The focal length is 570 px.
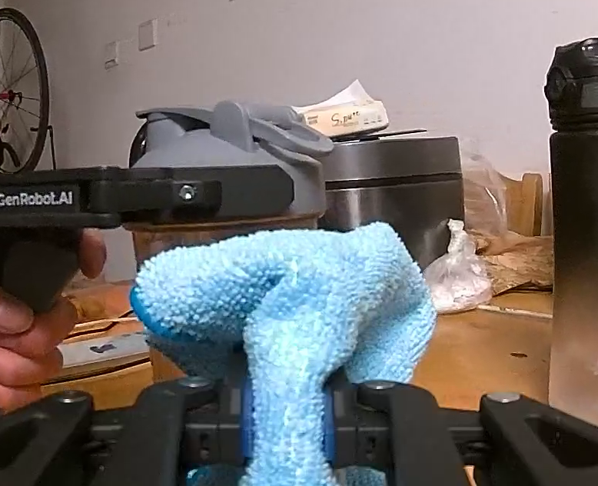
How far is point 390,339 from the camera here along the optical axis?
0.425 feet

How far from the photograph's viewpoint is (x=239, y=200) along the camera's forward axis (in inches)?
8.29

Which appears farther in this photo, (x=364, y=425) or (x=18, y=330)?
(x=18, y=330)

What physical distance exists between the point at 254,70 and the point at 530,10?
2.407 feet

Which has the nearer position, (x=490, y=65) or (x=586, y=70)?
(x=586, y=70)

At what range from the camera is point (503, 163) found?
40.85 inches

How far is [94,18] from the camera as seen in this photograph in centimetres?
193.6

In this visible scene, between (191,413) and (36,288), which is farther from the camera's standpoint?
(36,288)

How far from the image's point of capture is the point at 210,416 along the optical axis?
9.3 centimetres

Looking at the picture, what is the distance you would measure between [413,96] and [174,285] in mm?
1113

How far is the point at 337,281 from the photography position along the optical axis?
0.364 feet

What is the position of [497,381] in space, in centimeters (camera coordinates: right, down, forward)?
(16.1, 11.3, 43.6)

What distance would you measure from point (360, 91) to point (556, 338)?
20.84 inches

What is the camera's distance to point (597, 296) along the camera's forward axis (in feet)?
1.05

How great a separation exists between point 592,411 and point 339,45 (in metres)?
1.08

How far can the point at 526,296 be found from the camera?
691mm

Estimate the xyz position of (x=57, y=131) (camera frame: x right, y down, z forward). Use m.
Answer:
(-1.004, -0.457, 2.201)
